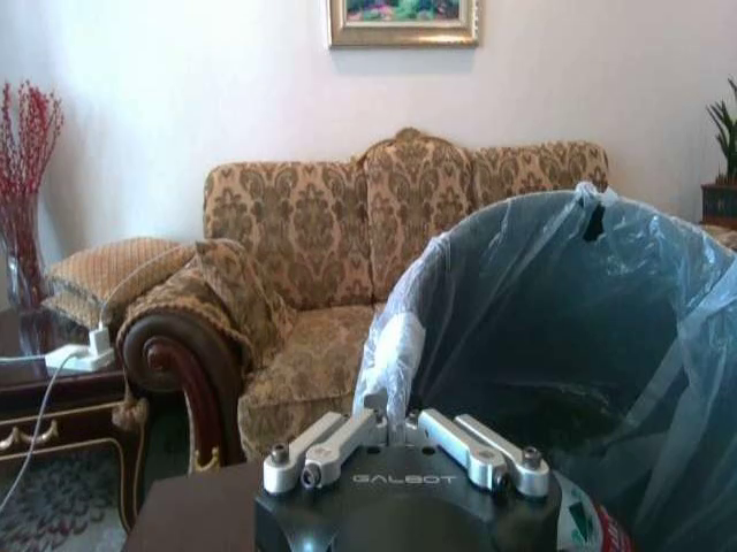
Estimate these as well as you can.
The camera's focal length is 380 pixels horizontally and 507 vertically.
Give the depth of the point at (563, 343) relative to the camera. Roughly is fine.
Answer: Roughly 30 cm
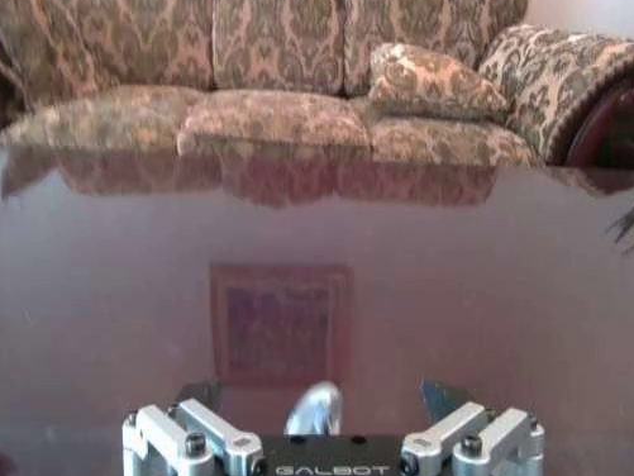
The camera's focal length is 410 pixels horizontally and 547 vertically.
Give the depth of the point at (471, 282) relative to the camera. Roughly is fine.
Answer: Roughly 52 cm
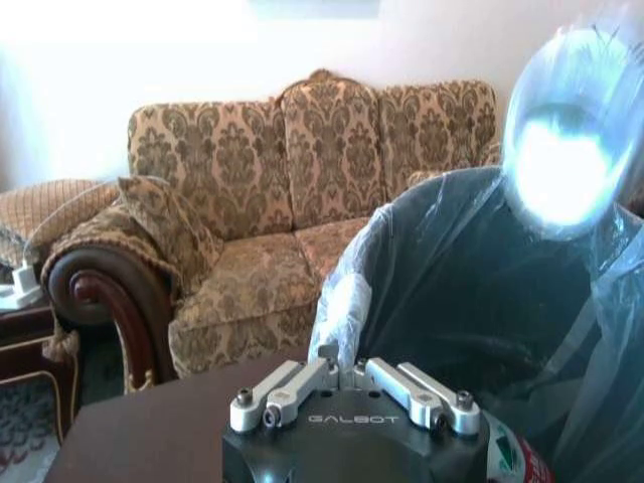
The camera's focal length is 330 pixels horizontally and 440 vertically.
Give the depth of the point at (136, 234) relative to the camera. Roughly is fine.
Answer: Roughly 114 cm
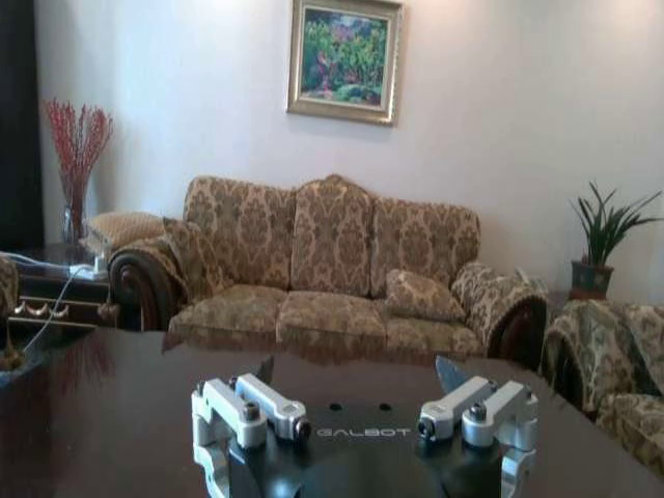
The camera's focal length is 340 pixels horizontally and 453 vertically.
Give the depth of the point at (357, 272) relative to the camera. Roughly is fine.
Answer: Roughly 229 cm
